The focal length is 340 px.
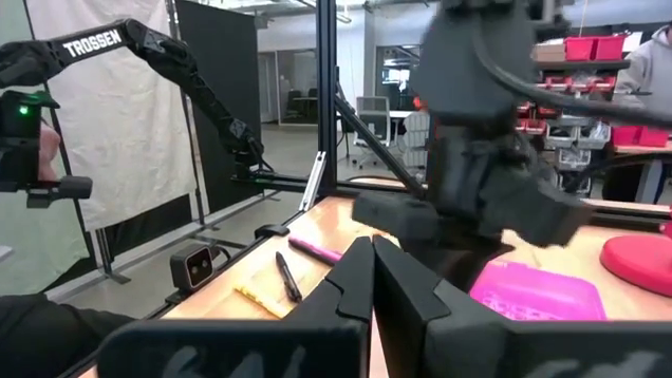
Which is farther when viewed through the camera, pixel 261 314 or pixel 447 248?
pixel 261 314

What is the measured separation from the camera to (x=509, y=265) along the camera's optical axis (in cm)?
43.2

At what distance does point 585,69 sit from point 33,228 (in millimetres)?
2739

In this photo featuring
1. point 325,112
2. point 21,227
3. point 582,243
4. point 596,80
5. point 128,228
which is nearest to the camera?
point 582,243

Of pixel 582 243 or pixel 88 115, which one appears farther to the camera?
pixel 88 115

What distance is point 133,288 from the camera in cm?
173.9

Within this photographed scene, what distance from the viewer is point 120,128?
1.864m

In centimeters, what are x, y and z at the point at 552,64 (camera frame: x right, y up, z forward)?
(110.4, 63.4, 173.7)

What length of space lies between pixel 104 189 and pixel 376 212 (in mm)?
2030

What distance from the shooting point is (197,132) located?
2339mm

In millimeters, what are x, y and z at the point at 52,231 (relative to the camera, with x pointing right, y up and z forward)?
(-1350, -204, 1616)

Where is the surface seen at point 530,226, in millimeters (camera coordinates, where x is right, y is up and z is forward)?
(122, -24, 213)

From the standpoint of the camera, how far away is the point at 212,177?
2.505 meters

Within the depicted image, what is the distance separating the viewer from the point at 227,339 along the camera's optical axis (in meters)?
0.035

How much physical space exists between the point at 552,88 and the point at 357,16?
288.9 centimetres

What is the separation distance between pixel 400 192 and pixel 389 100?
9.850ft

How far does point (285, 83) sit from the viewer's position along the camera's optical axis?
4286 millimetres

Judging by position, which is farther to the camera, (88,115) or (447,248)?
(88,115)

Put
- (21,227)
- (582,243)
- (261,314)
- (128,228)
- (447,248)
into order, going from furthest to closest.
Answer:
1. (128,228)
2. (21,227)
3. (582,243)
4. (261,314)
5. (447,248)

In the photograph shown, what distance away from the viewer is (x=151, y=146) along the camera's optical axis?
6.688ft

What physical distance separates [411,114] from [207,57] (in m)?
1.487

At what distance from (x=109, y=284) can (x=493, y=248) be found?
6.737 feet

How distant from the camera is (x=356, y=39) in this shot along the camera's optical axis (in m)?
4.070
